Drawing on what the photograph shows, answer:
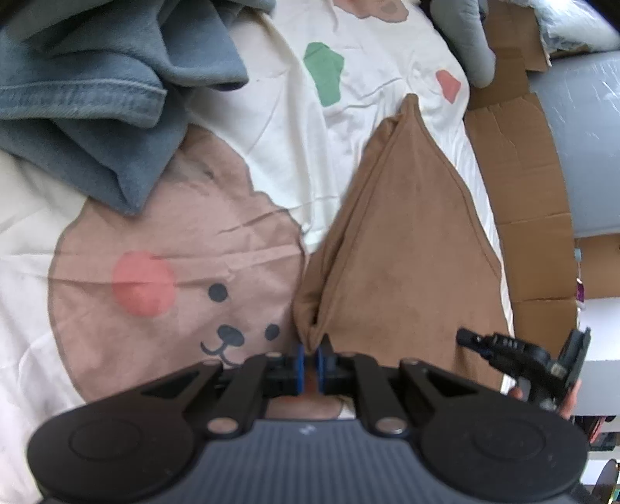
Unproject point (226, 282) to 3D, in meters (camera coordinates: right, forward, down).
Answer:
(-0.047, 0.160, 0.005)

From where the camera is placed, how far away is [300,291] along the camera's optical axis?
0.615 feet

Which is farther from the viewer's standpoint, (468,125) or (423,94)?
(468,125)

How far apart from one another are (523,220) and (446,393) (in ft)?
2.28

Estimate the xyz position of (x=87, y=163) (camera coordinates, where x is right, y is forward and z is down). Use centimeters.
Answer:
(-10.5, 9.9, -5.2)

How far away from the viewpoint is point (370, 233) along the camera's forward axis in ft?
0.75

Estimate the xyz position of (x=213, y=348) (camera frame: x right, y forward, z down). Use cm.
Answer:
(-5.3, 15.3, 4.3)

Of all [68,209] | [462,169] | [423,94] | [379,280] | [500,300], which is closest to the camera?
[68,209]

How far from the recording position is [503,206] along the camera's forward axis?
1.879 feet

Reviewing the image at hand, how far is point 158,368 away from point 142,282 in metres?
0.05

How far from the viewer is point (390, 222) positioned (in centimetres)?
24.9

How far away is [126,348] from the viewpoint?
0.399ft

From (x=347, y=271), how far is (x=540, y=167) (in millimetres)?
633

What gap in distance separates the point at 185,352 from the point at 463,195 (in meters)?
0.41

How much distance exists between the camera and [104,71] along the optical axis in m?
0.07

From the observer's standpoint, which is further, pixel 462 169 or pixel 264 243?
pixel 462 169

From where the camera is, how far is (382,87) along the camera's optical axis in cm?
27.0

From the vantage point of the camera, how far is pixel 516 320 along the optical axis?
60.8 cm

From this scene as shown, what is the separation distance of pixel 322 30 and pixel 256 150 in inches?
7.01

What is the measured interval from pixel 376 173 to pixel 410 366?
0.631ft

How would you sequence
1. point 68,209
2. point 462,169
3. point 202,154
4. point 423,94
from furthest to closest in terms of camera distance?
1. point 462,169
2. point 423,94
3. point 202,154
4. point 68,209

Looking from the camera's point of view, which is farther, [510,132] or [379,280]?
[510,132]

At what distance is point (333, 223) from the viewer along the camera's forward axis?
0.21 metres
